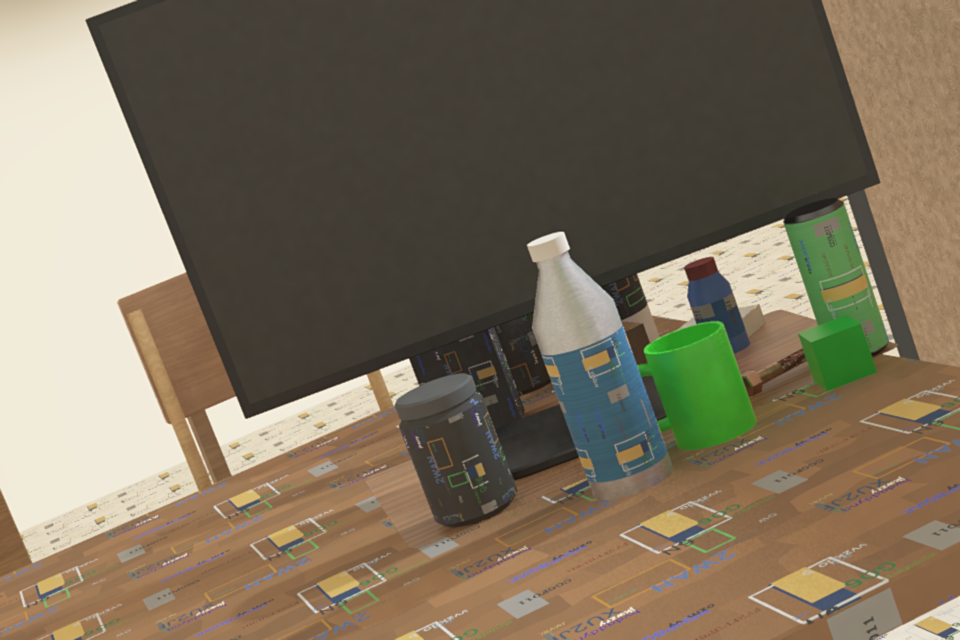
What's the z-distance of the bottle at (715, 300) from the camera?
5.5 feet
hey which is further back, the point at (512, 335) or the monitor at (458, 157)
the point at (512, 335)
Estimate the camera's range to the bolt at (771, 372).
5.0 feet
